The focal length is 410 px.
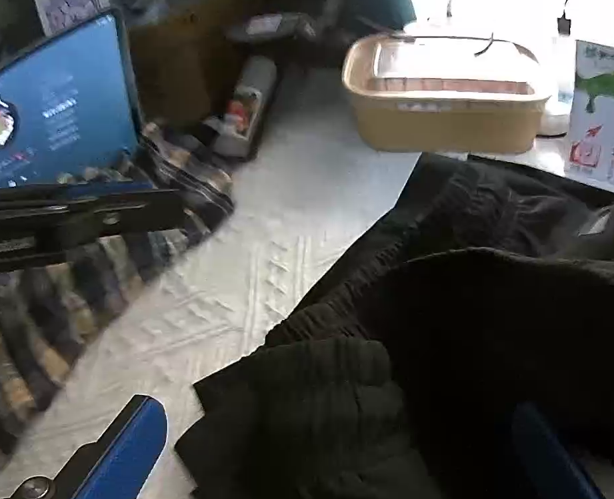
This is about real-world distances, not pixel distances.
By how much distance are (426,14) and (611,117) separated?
0.740 ft

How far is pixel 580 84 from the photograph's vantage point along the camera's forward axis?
231 mm

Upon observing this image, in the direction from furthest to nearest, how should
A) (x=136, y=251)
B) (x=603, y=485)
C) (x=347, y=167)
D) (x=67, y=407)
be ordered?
1. (x=347, y=167)
2. (x=136, y=251)
3. (x=67, y=407)
4. (x=603, y=485)

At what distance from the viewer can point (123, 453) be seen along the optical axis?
79mm

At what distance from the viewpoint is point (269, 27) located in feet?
1.14

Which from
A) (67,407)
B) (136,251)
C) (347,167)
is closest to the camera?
(67,407)

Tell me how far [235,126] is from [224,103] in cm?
7.7

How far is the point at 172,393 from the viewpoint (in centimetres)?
21.3

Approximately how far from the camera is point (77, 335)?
0.24m

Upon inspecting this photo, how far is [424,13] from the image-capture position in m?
0.37

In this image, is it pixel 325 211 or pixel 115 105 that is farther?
pixel 115 105

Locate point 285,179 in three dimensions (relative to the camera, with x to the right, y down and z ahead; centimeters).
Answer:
(-1.8, -5.8, 34.3)

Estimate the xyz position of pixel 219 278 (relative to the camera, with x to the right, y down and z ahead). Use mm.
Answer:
(-59, 19, 272)

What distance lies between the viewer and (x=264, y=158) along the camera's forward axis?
1.235 ft

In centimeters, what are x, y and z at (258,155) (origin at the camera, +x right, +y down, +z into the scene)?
(-4.6, -8.9, 38.3)

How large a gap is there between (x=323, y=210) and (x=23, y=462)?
0.907 ft

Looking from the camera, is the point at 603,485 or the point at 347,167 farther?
the point at 347,167

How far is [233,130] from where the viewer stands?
1.166ft

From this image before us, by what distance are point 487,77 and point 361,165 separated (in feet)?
0.42

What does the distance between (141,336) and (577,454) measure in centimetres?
24.5

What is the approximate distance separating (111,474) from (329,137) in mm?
351

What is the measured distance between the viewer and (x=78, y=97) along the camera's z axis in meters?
0.37

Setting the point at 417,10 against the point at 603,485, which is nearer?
the point at 603,485
